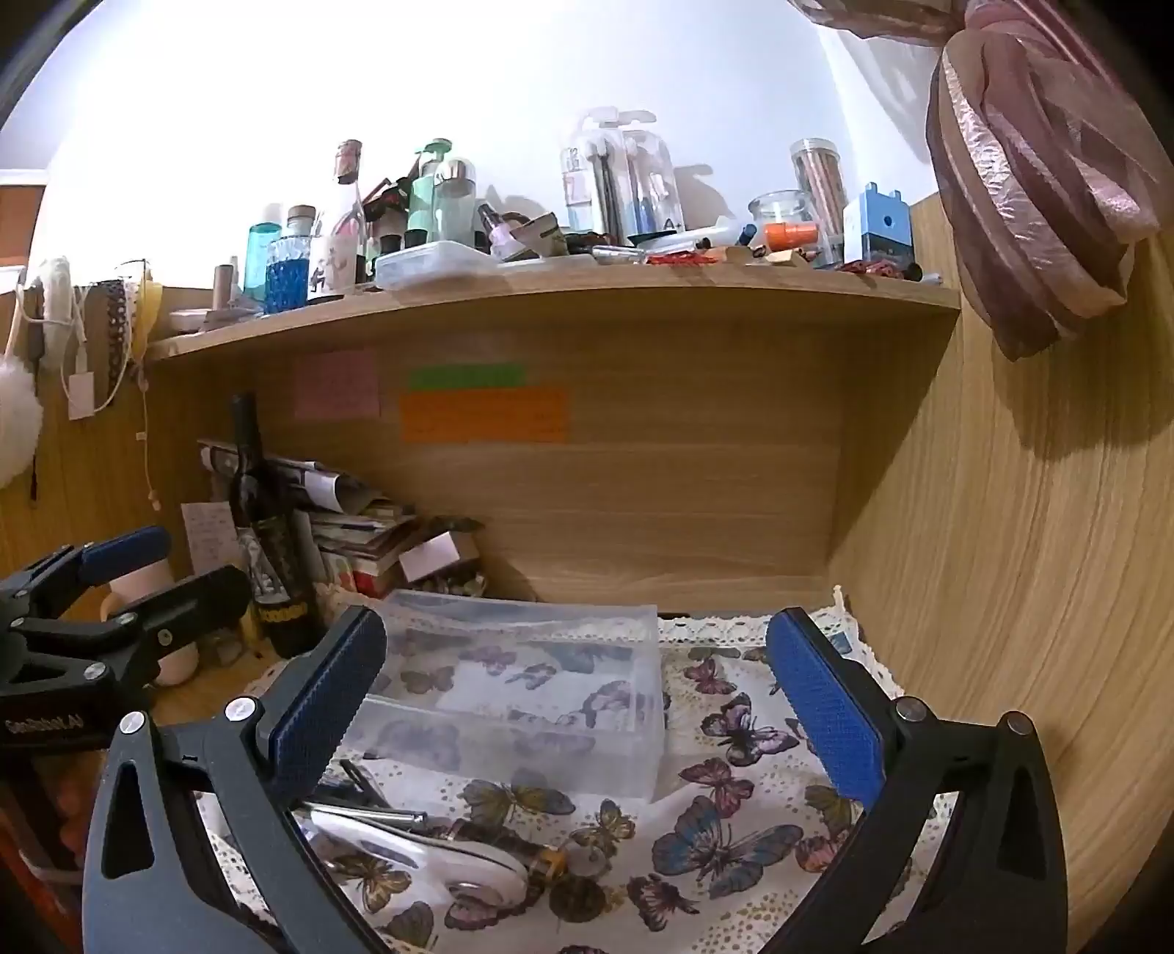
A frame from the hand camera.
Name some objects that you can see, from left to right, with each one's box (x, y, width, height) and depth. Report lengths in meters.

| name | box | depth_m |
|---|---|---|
| dark wine bottle | [230, 392, 94, 266] | 0.391 |
| clear glass bottle | [243, 204, 39, 99] | 0.367 |
| clear glass bottle | [265, 205, 51, 109] | 0.310 |
| pink sticky note | [293, 349, 87, 73] | 0.518 |
| clear glass bottle | [309, 139, 58, 158] | 0.296 |
| clear plastic box | [343, 591, 321, 209] | 0.382 |
| clear plastic box | [375, 240, 122, 51] | 0.242 |
| orange sticky note | [400, 387, 167, 56] | 0.498 |
| clear glass bottle | [404, 139, 48, 109] | 0.379 |
| green sticky note | [408, 363, 117, 28] | 0.497 |
| clear glass bottle | [429, 156, 47, 91] | 0.344 |

